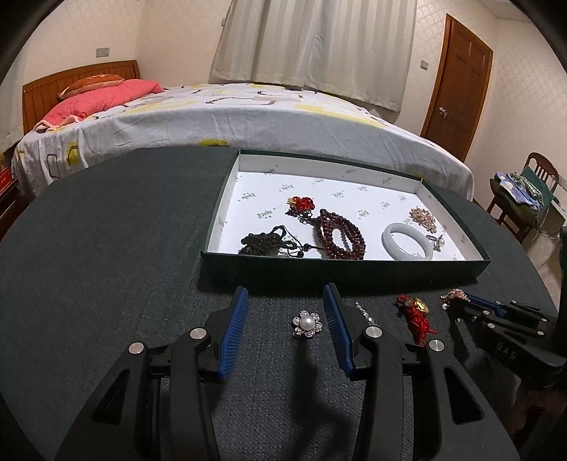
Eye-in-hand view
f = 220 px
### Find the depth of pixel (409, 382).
Roughly 4.6 inches.

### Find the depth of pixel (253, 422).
Roughly 3.6 inches.

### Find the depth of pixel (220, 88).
Roughly 42.6 inches.

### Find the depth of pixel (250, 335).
Roughly 5.4 inches.

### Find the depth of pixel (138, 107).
Roughly 22.0 inches.

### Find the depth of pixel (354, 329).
Roughly 3.2 inches.

